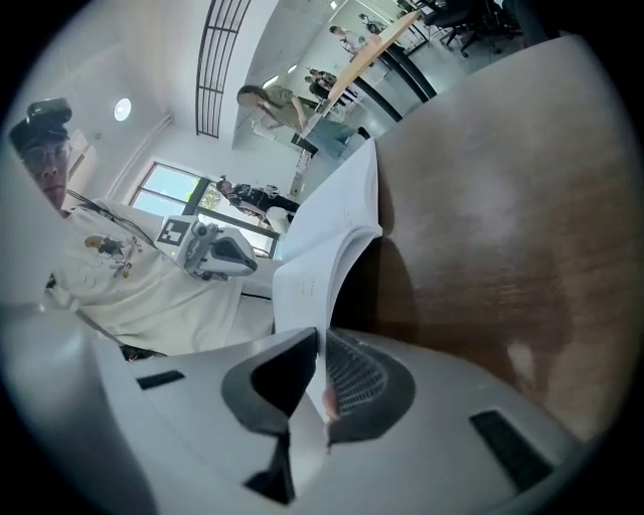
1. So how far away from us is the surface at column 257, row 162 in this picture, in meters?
Approximately 4.043 m.
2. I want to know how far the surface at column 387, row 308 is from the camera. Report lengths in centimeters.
12.2 cm from the camera.
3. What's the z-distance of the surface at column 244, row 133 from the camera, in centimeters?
The camera is 379.0 cm from the surface at column 244, row 133.
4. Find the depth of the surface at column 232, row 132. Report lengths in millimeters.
3324 mm or so.
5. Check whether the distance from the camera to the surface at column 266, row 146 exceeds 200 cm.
Yes.
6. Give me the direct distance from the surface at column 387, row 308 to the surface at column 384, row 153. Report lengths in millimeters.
Estimated: 200 mm.
